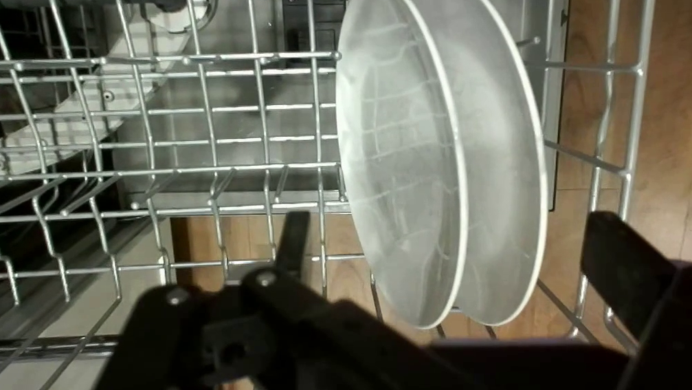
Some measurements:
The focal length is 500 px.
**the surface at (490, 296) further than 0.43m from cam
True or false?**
false

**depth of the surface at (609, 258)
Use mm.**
139mm from the camera.

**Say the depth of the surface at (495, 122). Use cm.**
The surface at (495, 122) sits about 24.0cm away.

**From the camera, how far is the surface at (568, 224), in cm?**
It's about 100.0cm away.

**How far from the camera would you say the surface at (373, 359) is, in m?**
Close to 0.082m.

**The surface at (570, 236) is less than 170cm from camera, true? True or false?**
true

